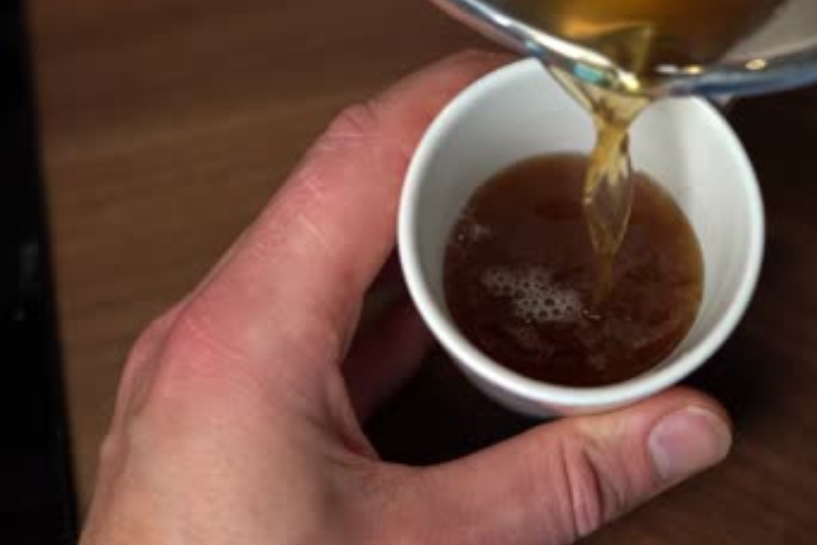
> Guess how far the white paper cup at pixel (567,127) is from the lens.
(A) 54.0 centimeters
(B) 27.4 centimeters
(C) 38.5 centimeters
C
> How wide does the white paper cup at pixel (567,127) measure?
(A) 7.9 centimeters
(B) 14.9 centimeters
A
